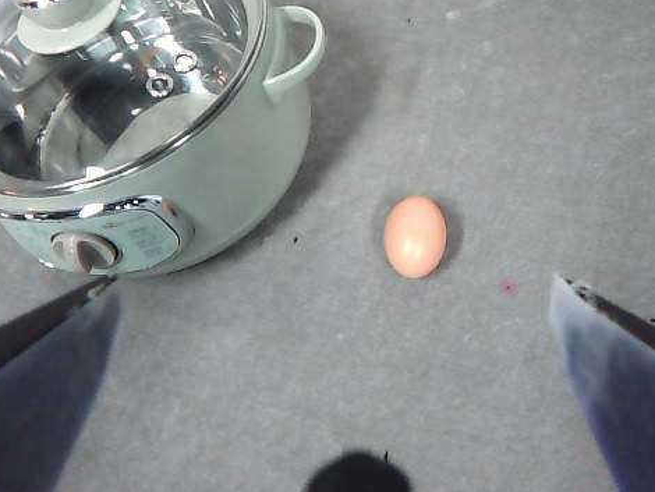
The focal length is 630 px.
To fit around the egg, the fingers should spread 4.2 cm.
